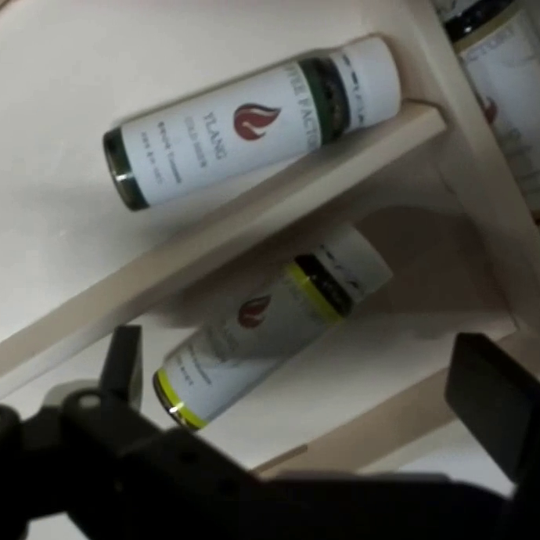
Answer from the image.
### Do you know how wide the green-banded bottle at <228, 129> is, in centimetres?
~2.3 centimetres.

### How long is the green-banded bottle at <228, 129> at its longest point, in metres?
~0.077 metres.

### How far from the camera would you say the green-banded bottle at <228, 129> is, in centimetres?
~14.4 centimetres.

